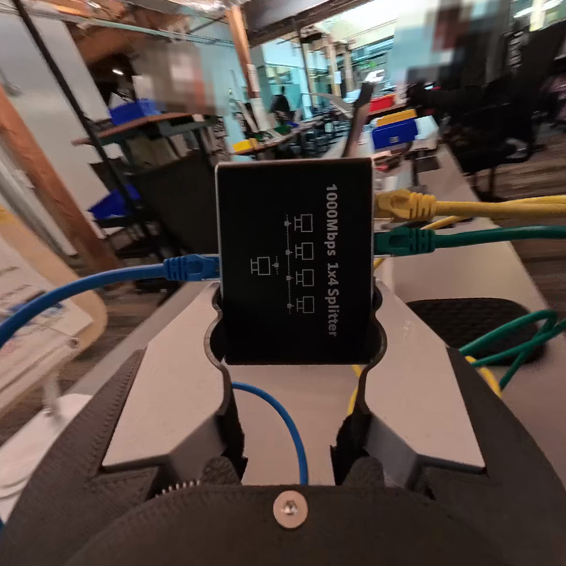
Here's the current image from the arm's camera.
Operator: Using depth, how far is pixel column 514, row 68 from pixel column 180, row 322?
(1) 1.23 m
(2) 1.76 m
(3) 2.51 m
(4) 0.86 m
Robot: (3)
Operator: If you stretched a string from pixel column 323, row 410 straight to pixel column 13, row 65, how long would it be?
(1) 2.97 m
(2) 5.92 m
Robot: (2)
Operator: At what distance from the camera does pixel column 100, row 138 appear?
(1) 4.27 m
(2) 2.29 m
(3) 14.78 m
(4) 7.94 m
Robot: (2)
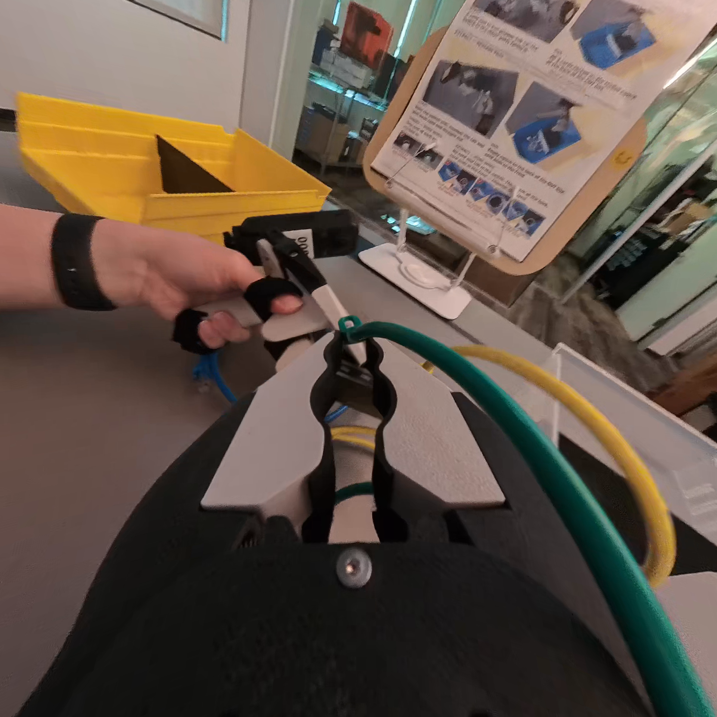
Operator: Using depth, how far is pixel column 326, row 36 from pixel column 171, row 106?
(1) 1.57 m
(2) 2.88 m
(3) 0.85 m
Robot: (1)
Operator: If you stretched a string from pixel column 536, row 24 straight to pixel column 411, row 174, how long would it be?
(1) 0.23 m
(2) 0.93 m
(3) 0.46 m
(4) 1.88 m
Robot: (1)
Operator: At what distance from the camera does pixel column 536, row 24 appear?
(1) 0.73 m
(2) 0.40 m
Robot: (2)
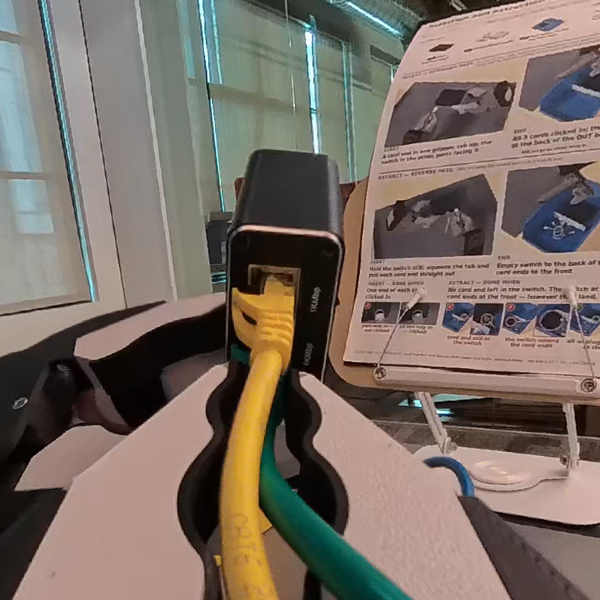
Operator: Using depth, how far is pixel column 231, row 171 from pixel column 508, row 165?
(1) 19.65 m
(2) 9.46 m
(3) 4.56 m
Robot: (3)
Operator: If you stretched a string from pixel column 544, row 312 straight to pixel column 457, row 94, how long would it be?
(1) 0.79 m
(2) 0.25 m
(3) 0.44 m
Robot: (2)
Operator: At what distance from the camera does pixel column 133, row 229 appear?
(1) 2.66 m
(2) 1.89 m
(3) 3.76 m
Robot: (3)
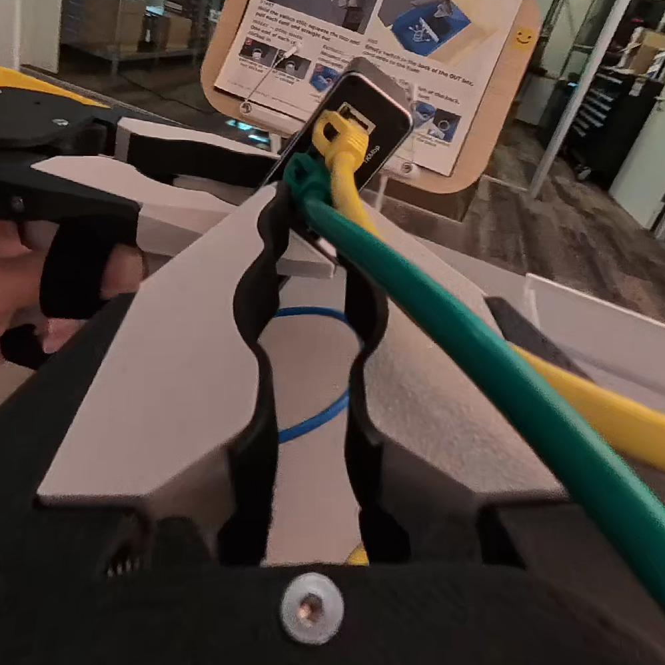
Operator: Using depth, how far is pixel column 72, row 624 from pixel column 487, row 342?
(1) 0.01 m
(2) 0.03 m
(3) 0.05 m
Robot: (3)
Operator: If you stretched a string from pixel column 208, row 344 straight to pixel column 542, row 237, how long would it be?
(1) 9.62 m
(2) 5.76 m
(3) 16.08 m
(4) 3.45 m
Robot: (4)
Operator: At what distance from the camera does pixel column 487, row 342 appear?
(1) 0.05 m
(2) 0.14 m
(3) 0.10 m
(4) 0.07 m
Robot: (4)
